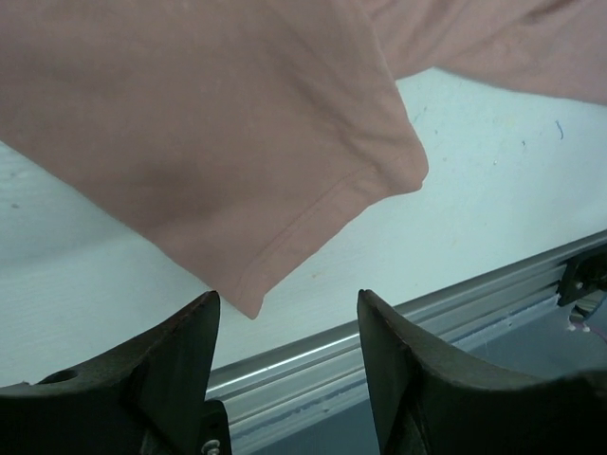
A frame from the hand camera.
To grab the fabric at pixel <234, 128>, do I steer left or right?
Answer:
Left.
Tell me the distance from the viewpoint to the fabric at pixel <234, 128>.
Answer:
178 mm.
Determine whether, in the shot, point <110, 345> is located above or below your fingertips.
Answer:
Below.
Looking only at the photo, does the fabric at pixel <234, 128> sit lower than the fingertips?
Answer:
No.
